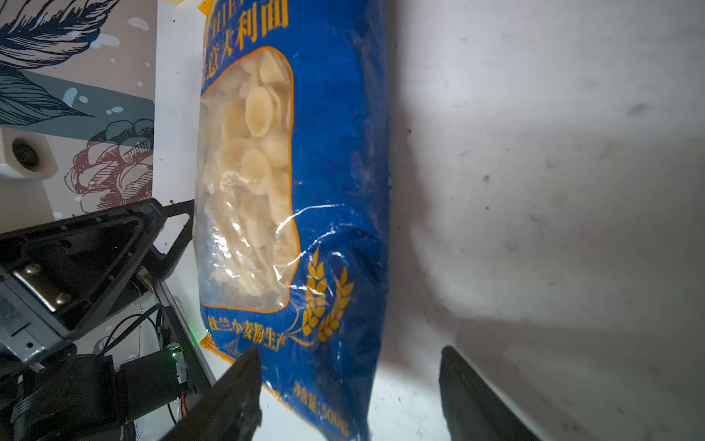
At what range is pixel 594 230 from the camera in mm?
75

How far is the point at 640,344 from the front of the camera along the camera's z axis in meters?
0.070

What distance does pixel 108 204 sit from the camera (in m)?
0.475

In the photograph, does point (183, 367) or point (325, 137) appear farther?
point (183, 367)

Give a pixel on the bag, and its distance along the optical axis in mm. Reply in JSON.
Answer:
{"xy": [335, 152], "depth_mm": 96}

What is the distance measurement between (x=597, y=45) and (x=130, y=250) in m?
0.240

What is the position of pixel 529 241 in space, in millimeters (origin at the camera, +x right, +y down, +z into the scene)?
(62, 8, 86)

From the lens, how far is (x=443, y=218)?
105 millimetres

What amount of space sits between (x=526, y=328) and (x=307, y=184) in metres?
0.095

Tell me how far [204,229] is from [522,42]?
0.543ft

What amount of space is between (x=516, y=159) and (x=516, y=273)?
38 mm

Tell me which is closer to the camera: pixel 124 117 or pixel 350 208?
pixel 350 208

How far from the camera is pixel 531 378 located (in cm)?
8.8

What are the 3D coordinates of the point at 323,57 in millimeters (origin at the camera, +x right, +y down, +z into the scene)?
(-10, -58, 96)

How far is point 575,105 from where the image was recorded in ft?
0.249

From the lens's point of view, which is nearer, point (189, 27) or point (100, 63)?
point (189, 27)

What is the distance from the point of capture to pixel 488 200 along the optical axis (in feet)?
0.306

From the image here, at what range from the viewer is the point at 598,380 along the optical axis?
77mm
